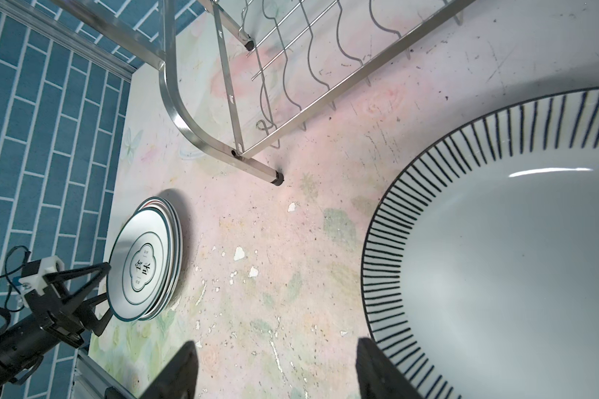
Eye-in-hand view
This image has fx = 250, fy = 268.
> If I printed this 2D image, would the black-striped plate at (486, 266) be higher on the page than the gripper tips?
yes
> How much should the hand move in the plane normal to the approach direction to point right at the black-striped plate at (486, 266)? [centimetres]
15 cm to the right, then 2 cm down
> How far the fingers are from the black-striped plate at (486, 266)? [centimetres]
17 cm
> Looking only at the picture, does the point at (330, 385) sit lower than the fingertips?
yes
